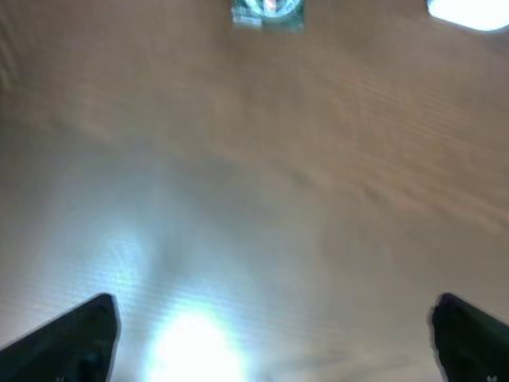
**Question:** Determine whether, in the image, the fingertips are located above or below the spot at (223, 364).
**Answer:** above

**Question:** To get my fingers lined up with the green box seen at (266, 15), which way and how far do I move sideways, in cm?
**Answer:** left by 0.6

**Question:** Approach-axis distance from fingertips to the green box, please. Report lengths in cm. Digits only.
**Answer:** 27.3

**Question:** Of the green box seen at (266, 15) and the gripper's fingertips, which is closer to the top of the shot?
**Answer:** the green box seen at (266, 15)

